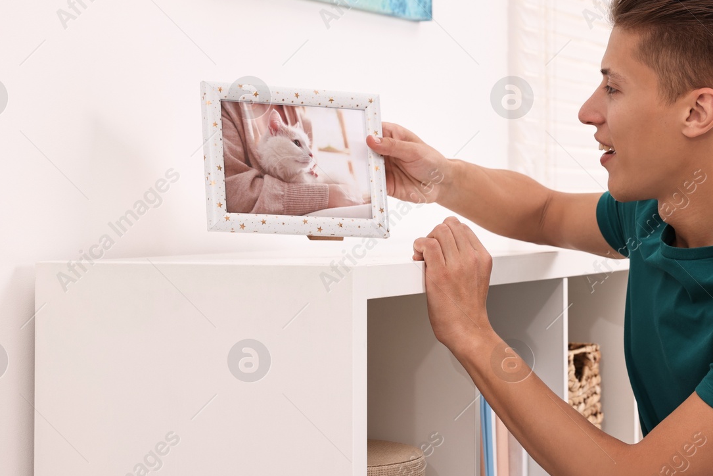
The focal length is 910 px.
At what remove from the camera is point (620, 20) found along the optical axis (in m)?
1.14

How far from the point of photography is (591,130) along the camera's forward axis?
2.25 m

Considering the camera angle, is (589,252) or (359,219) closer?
(359,219)

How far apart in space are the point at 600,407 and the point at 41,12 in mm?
1133

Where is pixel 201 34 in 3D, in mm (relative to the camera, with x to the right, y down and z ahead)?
(-227, -298, 1332)

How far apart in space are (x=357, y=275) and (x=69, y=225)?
45 cm

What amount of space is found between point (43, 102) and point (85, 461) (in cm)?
44

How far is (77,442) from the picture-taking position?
3.57 ft

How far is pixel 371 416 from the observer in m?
1.31

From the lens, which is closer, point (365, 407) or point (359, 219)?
point (365, 407)

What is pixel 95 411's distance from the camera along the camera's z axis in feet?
3.54

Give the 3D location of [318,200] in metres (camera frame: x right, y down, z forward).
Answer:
(-0.05, -0.05, 1.13)

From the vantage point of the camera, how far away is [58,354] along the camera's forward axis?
1.10m

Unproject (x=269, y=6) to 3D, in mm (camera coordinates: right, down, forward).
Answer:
(-138, -364, 1430)

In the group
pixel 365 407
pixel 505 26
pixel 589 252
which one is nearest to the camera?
pixel 365 407

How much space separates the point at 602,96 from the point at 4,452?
86cm

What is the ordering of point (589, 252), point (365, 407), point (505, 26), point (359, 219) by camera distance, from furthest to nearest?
1. point (505, 26)
2. point (589, 252)
3. point (359, 219)
4. point (365, 407)

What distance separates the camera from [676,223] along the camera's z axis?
1.17 metres

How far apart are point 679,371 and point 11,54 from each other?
902 mm

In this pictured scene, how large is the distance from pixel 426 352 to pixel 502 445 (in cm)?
26

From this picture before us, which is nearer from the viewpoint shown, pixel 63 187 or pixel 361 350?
pixel 361 350

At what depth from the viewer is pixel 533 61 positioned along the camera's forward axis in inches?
79.8

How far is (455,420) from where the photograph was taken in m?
1.25
